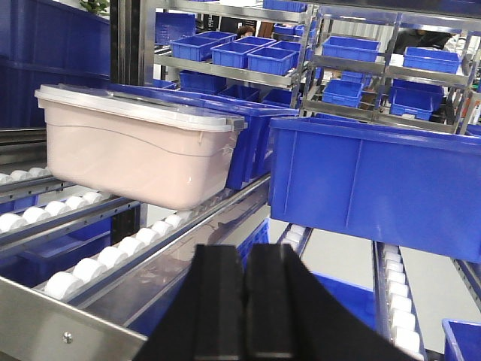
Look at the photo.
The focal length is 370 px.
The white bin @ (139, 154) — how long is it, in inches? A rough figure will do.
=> It's 12in long.
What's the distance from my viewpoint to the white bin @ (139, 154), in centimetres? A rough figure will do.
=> The depth is 55cm.
